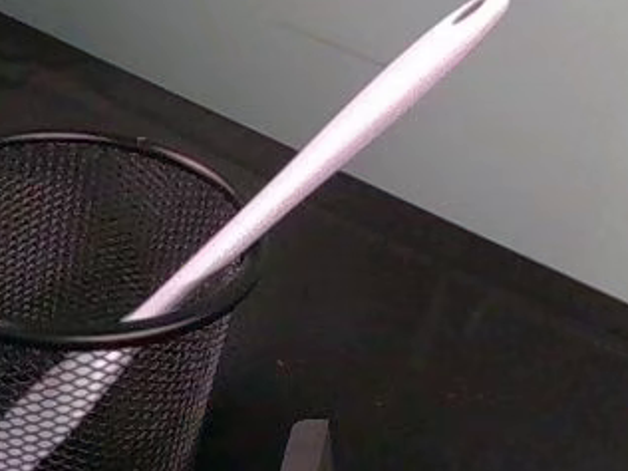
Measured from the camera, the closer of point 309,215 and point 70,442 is point 70,442.
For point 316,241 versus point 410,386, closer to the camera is point 410,386.
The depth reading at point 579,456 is 31.5 centimeters.
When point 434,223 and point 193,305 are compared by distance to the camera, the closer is point 193,305.
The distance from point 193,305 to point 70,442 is 4.6 centimeters.
